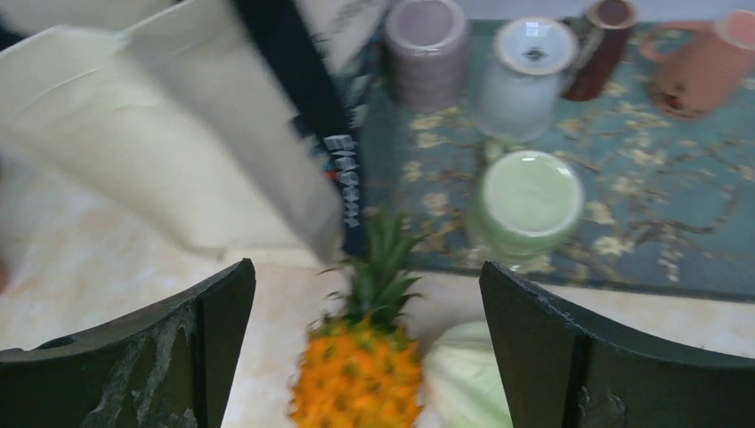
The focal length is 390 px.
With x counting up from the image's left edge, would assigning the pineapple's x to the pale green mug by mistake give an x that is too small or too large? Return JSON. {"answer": "too small"}
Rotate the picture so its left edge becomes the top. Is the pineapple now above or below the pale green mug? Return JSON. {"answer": "above"}
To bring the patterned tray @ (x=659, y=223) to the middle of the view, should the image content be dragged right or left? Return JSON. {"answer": "left"}
